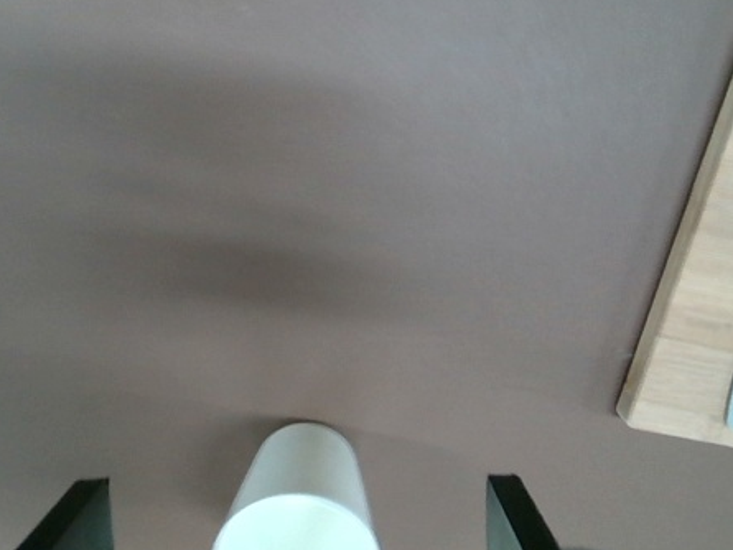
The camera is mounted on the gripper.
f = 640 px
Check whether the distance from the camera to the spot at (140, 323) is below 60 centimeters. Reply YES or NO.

YES

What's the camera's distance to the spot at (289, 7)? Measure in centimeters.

The distance from the camera to the spot at (289, 7) is 29.5 centimeters.

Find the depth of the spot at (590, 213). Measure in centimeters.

In this image, the depth of the spot at (590, 213) is roughly 32.8 centimeters.

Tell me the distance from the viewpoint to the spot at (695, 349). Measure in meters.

The spot at (695, 349) is at a depth of 0.339 meters.

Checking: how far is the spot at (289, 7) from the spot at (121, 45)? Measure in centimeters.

The segment joining the spot at (289, 7) and the spot at (121, 45) has a length of 8.3 centimeters.

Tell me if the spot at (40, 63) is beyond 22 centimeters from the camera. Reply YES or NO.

YES

